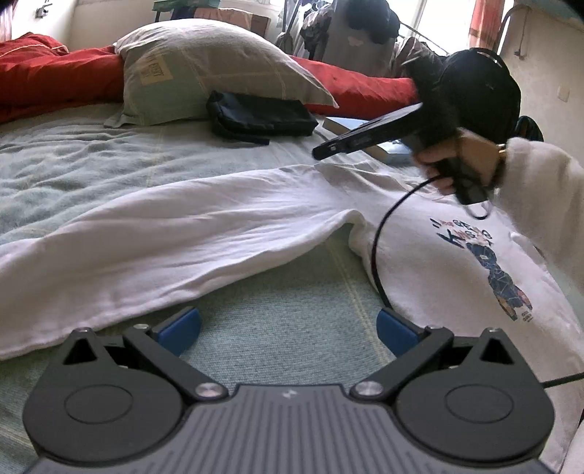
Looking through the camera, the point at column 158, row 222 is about 166 mm away.
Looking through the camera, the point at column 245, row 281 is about 171 mm away.
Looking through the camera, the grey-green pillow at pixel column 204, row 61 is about 396 mm away.
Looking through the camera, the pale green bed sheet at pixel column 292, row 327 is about 153 mm away.
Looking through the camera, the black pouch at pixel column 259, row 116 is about 412 mm away.
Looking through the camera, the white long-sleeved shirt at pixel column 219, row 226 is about 202 mm away.
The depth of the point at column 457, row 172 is 258 mm.
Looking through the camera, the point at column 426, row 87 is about 213 mm away.
